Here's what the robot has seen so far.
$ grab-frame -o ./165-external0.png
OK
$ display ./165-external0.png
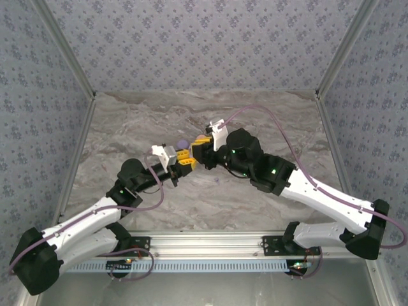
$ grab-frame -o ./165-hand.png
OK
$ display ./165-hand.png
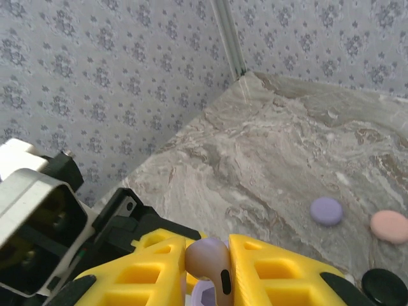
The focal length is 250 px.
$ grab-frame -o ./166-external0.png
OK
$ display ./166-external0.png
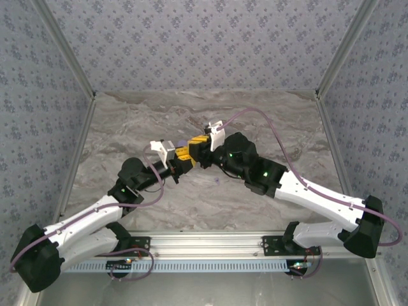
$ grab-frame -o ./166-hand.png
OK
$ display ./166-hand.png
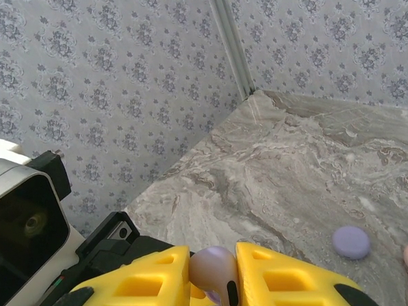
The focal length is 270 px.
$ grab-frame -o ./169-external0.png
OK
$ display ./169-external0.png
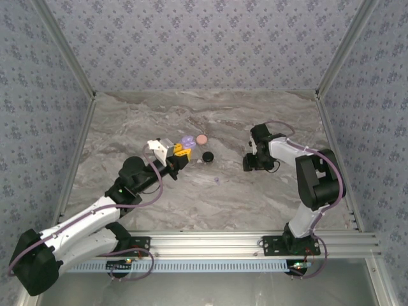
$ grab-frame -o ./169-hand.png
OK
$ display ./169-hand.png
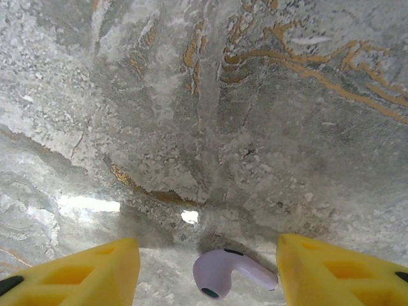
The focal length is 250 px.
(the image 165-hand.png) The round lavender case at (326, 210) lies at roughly 405 millimetres from the camera.
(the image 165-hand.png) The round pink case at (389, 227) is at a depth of 358 millimetres.
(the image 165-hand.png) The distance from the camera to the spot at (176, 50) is 705 millimetres.
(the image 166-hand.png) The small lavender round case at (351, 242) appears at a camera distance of 370 millimetres.
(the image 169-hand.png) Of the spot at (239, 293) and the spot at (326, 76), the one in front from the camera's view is the spot at (326, 76).
